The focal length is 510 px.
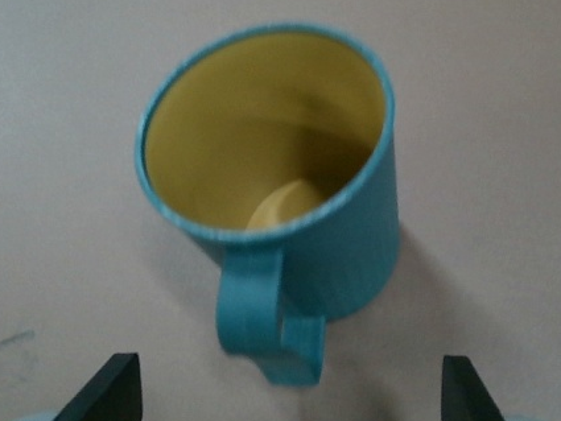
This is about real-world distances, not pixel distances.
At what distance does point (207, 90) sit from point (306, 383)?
12.1 cm

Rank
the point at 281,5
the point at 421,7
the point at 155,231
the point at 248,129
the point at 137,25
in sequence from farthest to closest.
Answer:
the point at 137,25 → the point at 281,5 → the point at 421,7 → the point at 155,231 → the point at 248,129

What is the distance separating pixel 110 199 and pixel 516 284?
209 mm

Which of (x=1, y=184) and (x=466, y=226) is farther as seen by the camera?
(x=1, y=184)

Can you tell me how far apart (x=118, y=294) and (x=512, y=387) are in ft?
0.594

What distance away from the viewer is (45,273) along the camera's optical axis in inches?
10.71

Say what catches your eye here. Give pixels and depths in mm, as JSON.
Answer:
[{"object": "cup", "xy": [275, 172], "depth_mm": 238}]

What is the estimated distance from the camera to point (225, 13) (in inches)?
13.41

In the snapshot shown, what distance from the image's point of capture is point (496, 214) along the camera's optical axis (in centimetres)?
22.6

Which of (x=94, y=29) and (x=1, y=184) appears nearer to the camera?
(x=1, y=184)

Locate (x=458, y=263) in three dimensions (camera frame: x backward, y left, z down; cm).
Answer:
(-22.0, -7.8, 2.3)

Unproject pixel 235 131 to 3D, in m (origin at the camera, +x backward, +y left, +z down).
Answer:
(-0.206, 0.018, -0.032)

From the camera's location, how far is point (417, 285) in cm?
22.0

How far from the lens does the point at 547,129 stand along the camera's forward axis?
23.9cm

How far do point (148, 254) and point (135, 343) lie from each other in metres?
0.045

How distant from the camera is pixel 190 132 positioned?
0.188 meters

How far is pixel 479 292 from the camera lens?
0.211 meters

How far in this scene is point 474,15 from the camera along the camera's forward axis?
0.287 metres
